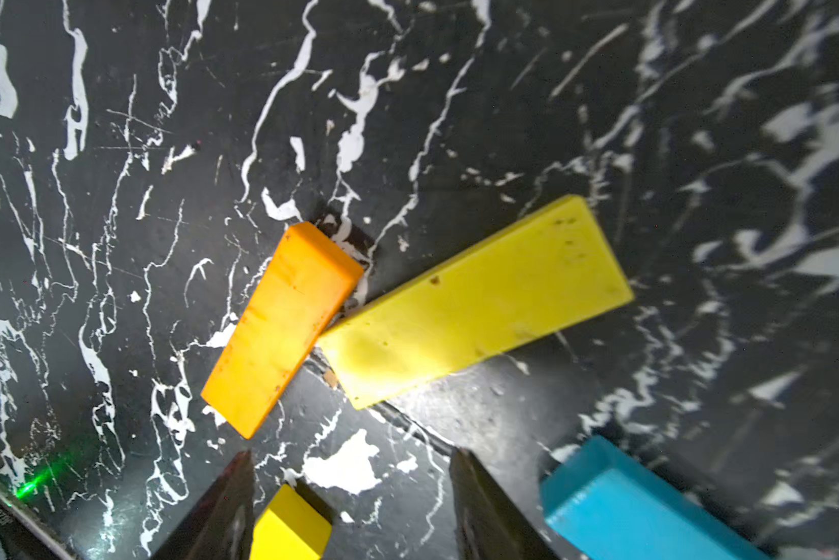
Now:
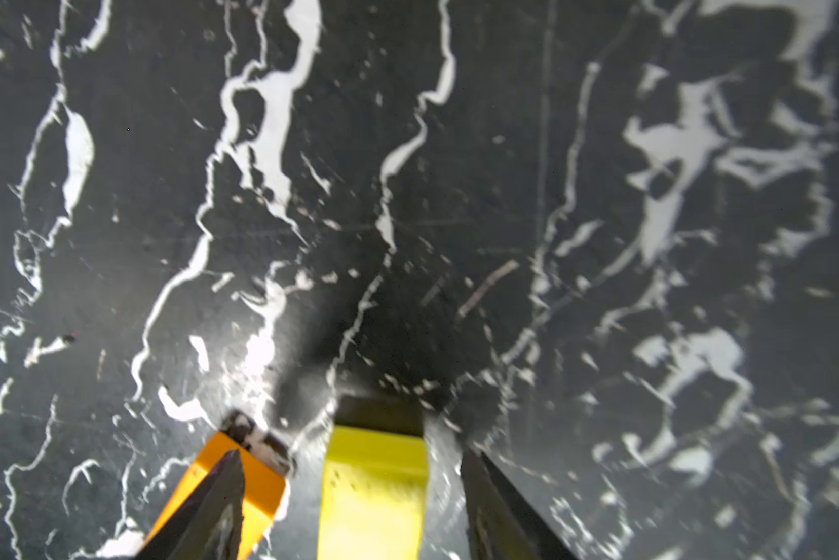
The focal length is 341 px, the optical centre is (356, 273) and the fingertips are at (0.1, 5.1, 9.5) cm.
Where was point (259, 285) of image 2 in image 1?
[354, 80]
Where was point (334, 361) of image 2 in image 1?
[418, 156]
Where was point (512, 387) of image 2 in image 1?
[605, 175]
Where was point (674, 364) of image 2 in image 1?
[818, 140]
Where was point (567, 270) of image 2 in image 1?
[687, 28]
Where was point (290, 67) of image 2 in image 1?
out of view
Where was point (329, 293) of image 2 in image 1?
[418, 83]
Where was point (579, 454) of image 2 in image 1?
[677, 254]
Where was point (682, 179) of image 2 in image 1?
out of view
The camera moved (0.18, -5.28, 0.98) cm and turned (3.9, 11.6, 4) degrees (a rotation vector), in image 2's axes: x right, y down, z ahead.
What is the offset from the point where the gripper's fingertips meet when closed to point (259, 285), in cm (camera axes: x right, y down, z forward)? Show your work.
Same point in image 1: (354, 80)
Lens distortion: small
With the camera's turn undone = (354, 80) rotated by (-3.9, -11.6, -4) degrees = (273, 108)
Parallax in y = 108 - 285 = -177 px
Pixels from centre = 108 - 273 = -165 px
Depth = (focal length × move down - pixels from centre × move ahead) / parallax = (341 × (-5.28) - (-165) × 0.98) / (-177) = (-1800.48 - (-161.7)) / (-177) = -1638.78 / (-177) = 9.3 cm
Right of the camera = (x - centre x) × depth / focal length = (259 - 356) × 9.3 / 341 = -2.6 cm
Down from the camera = (y - centre y) × depth / focal length = (285 - 273) × 9.3 / 341 = 0.3 cm
Offset = (right, down, depth) - fingertips = (-2.6, 0.3, 9.3) - (0.1, 5.1, 9.5) = (-2.7, -4.8, -0.2) cm
Between the fingers? no
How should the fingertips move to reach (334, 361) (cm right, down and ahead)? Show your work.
Same point in image 1: (418, 156)
Lens distortion: small
With the camera's turn undone = (418, 156) rotated by (-3.9, -11.6, -4) degrees = (341, 181)
Parallax in y = 181 - 361 = -180 px
Pixels from centre = 181 - 273 = -92 px
Depth = (focal length × move down - pixels from centre × move ahead) / parallax = (341 × (-5.28) - (-92) × 0.98) / (-180) = (-1800.48 - (-90.16)) / (-180) = -1710.32 / (-180) = 9.5 cm
Right of the camera ≈ -0.6 cm
Down from the camera ≈ 2.3 cm
Offset = (right, down, depth) - fingertips = (-0.6, 2.3, 9.5) - (0.1, 5.1, 9.5) = (-0.7, -2.8, 0.0) cm
Between the fingers? no
